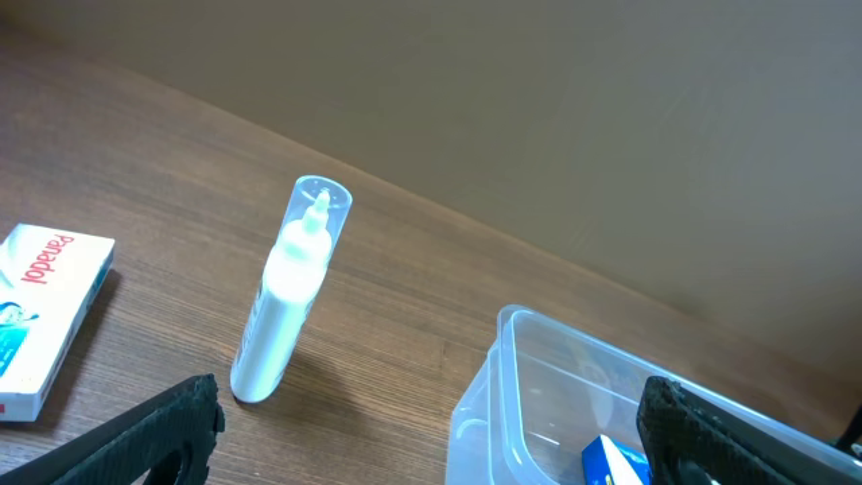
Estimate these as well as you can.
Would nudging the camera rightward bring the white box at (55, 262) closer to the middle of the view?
no

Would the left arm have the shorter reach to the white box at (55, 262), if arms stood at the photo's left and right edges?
yes

